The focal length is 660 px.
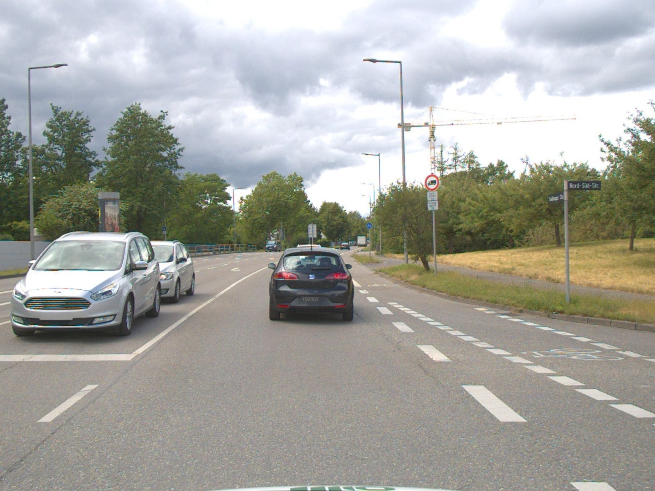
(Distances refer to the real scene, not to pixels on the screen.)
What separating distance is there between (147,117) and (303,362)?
64663 millimetres

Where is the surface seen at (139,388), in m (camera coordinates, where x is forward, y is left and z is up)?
(6.93, 1.98, -1.44)

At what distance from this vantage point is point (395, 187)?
85.7ft

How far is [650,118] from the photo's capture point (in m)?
23.7

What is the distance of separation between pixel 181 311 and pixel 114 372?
23.9 feet

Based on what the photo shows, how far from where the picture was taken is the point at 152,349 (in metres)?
9.68

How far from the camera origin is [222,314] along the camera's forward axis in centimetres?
1458

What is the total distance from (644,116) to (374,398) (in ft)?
68.4

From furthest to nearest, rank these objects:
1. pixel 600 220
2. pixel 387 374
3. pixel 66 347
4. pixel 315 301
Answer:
pixel 600 220 > pixel 315 301 > pixel 66 347 > pixel 387 374

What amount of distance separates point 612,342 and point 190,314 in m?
8.43

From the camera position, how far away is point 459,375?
796 centimetres

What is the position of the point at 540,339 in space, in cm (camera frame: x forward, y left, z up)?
(1105, -353, -148)

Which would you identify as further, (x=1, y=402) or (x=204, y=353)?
(x=204, y=353)

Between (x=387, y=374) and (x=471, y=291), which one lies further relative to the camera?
(x=471, y=291)

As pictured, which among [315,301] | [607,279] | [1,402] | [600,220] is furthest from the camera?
[600,220]

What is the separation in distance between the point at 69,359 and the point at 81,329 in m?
1.50

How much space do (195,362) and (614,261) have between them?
2300cm

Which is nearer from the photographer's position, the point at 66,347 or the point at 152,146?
the point at 66,347

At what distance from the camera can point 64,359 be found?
868 cm

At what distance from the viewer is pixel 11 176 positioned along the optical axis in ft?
228

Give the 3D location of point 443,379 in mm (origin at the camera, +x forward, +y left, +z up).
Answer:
(7634, -1331, -1472)

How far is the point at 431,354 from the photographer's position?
9465 millimetres

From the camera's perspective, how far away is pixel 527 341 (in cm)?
1079
